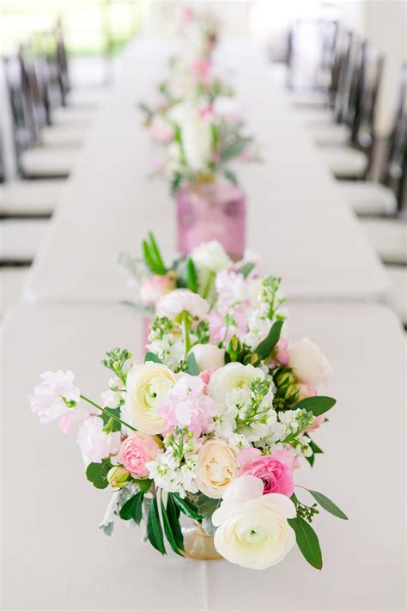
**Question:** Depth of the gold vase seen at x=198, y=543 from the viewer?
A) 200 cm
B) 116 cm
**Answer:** B

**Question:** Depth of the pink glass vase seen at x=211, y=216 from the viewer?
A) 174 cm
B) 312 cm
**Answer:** A

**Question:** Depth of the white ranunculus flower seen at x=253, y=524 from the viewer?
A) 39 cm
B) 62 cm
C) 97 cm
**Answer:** C

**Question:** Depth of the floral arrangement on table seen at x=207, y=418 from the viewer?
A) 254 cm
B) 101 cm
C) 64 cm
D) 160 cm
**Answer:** B

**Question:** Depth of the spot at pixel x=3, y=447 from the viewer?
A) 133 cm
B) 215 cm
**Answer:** A

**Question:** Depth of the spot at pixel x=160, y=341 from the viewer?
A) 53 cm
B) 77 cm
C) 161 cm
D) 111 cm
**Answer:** D

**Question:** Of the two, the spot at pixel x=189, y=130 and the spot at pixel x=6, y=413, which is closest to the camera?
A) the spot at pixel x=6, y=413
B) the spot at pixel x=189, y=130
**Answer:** A

